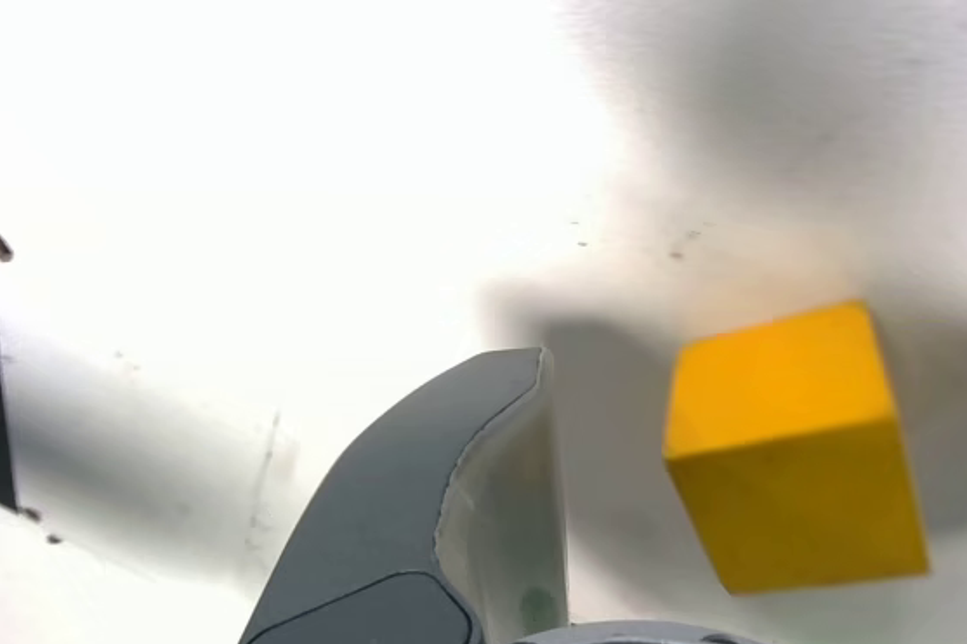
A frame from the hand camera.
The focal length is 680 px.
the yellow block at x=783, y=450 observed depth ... 118 mm
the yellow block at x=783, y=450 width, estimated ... 39 mm
